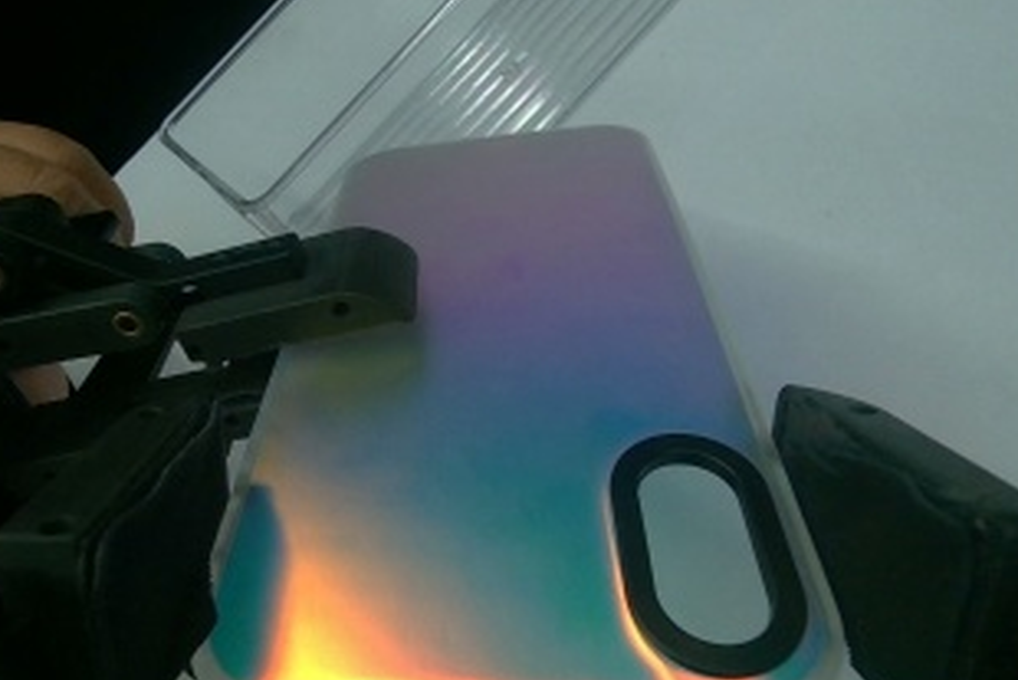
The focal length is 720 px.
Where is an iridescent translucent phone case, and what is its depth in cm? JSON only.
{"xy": [444, 609], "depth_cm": 7.8}
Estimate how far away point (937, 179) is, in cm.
20.2
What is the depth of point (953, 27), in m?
0.222
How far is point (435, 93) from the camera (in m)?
0.334
